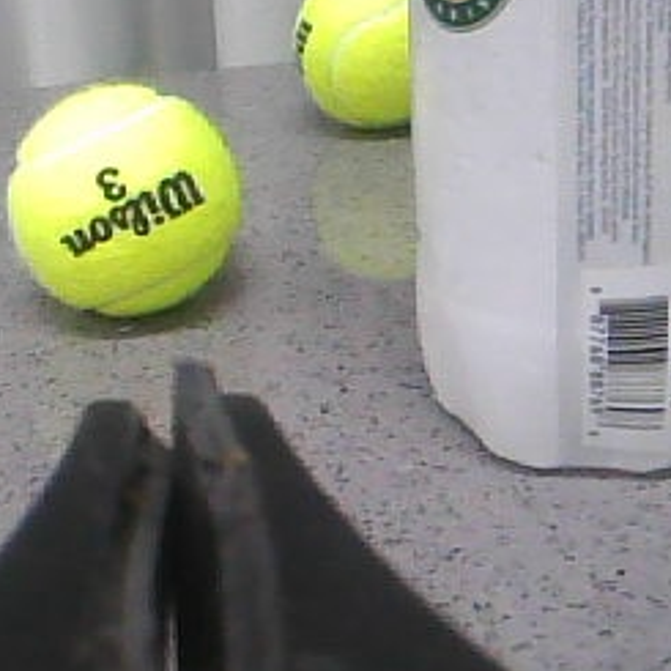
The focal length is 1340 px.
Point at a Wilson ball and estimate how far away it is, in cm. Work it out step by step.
Location: (124, 201)
Edges: (6, 199), (239, 199)
Size in pixels = 239 - 6 = 233 px
Physical size: about 6.7 cm
Distance from the camera = focal length * physical size / size in pixels = 1340 * 6.7 / 233 = 38.5 cm
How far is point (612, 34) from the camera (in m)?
0.258
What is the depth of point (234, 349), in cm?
37.2
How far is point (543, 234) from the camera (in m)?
0.276
